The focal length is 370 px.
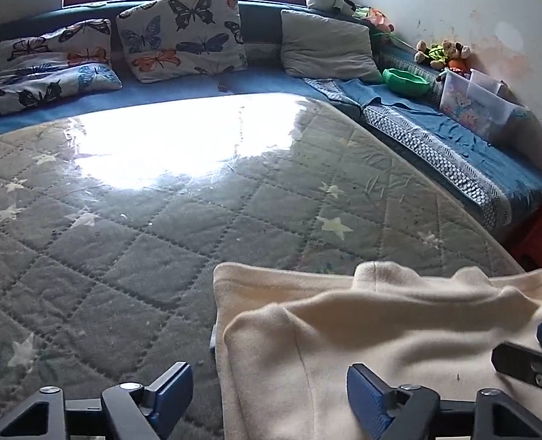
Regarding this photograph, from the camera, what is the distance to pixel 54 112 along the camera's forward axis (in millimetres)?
1169

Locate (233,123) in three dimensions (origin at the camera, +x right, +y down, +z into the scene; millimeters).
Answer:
(-44, -115, 420)

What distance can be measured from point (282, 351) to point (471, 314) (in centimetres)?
13.1

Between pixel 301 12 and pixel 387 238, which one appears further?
pixel 301 12

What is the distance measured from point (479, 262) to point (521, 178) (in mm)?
1368

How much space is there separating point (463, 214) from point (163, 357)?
0.321m

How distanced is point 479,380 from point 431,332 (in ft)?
0.138

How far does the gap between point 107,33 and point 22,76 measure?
0.452 m

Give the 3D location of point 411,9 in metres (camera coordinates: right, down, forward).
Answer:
(0.924, -1.461, 2.033)

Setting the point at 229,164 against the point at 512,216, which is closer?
the point at 229,164

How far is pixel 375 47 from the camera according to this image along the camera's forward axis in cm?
212.4

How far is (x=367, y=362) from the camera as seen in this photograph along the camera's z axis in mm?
170

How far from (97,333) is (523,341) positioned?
0.899 feet

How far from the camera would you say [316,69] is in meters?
1.861

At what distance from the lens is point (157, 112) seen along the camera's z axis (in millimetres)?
424

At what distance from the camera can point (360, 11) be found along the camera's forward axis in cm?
215.0

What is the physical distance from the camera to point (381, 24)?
6.946ft

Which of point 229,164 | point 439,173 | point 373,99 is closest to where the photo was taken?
point 229,164

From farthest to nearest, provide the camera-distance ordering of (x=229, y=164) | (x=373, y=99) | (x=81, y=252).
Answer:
(x=373, y=99), (x=229, y=164), (x=81, y=252)

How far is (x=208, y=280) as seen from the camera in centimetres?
22.6

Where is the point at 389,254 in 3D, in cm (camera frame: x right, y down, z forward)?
(9.3, 2.5, 27.4)

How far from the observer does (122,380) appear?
16.2 cm

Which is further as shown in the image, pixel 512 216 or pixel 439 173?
pixel 439 173
